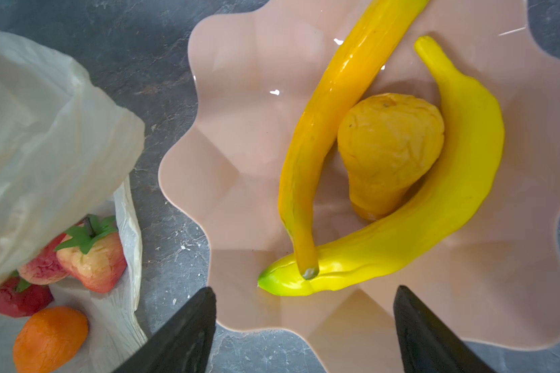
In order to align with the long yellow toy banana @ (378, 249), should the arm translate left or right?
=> right
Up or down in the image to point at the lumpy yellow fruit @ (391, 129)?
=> up
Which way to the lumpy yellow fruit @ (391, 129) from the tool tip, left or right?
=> right
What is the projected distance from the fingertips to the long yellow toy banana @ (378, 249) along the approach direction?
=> 4.3 cm
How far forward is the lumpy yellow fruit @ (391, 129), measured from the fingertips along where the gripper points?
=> 6.3 cm
